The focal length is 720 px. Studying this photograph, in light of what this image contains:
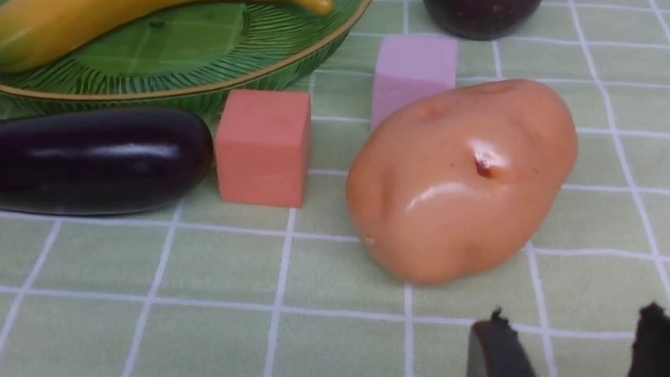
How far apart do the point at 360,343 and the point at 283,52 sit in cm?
17.4

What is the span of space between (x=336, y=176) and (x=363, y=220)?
6.5cm

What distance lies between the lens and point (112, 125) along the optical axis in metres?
0.27

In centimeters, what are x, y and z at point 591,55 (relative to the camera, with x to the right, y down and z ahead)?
(13.0, -6.8, 37.8)

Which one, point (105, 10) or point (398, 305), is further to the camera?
point (105, 10)

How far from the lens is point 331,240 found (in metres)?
0.28

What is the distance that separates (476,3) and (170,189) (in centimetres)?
18.9

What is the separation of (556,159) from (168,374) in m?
0.15

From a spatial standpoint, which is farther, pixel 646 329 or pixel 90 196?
pixel 90 196

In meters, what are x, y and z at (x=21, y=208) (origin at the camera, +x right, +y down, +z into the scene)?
(-0.123, 0.008, 0.277)

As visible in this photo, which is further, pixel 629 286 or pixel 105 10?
pixel 105 10

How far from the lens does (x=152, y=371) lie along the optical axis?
238mm

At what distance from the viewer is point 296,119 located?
0.28m

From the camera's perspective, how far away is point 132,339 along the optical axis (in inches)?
9.72

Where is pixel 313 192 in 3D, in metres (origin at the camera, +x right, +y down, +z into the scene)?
(-0.009, 0.002, 0.301)

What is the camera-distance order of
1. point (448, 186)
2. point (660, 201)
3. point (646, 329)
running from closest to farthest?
point (646, 329), point (448, 186), point (660, 201)

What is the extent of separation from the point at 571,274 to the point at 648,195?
0.191 feet

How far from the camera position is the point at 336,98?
13.76 inches

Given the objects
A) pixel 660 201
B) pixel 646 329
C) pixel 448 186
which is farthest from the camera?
pixel 660 201

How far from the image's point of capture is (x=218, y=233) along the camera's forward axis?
0.930ft

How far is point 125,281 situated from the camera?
265 millimetres

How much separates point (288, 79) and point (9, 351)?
162mm

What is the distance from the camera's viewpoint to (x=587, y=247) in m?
0.28
